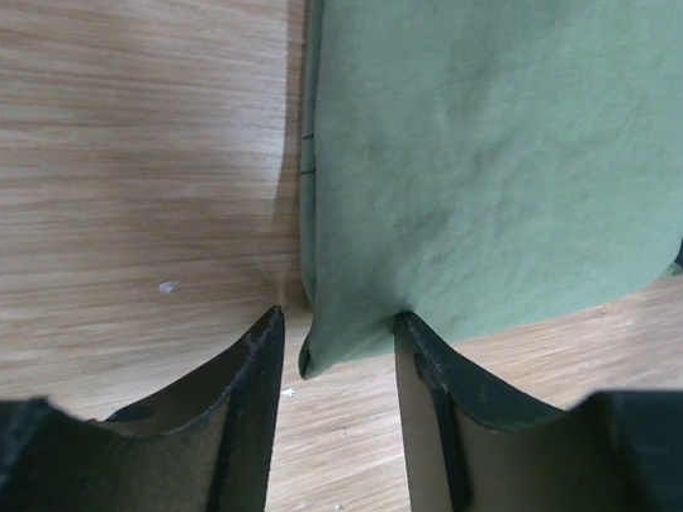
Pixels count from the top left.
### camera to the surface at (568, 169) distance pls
17.5cm

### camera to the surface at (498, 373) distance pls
22.8cm

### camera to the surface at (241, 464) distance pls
8.3cm

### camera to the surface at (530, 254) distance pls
18.1cm

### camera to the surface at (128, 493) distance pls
4.8cm

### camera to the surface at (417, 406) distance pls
10.0cm

